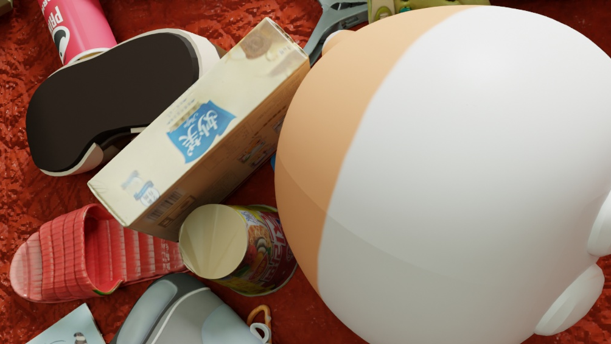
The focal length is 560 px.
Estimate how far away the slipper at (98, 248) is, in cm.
62.1
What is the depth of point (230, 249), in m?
0.497
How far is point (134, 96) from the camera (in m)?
0.564
